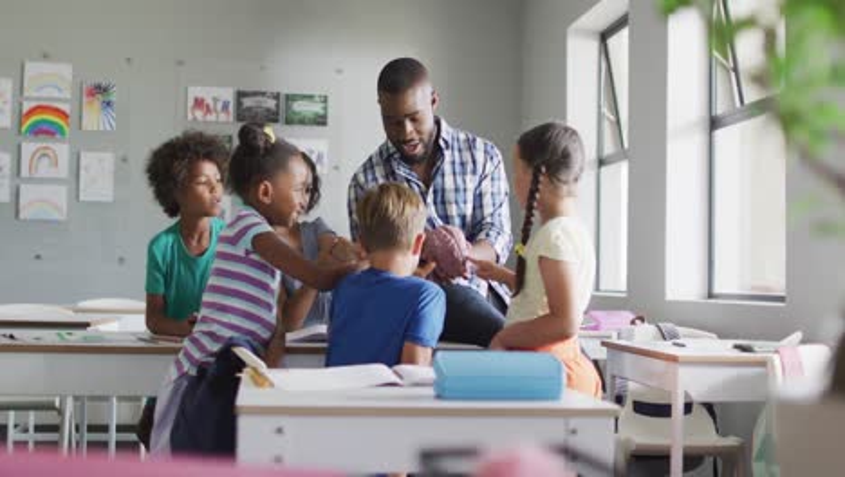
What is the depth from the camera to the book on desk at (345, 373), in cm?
192.3
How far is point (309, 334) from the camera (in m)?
2.816
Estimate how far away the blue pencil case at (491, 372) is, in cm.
175.5
